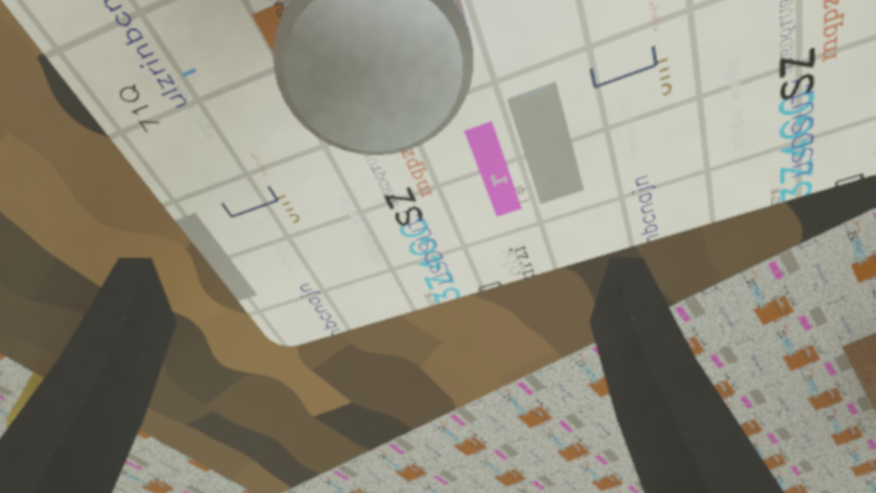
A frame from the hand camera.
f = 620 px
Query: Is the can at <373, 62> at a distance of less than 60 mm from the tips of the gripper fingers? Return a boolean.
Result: false
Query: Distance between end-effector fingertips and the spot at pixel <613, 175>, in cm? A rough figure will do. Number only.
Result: 29
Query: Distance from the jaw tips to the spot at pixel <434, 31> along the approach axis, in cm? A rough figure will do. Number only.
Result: 11
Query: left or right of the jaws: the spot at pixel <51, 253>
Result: left
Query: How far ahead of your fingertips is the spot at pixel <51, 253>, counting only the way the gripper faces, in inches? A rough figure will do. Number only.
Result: 8
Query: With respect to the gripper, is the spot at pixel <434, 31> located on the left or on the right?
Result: right
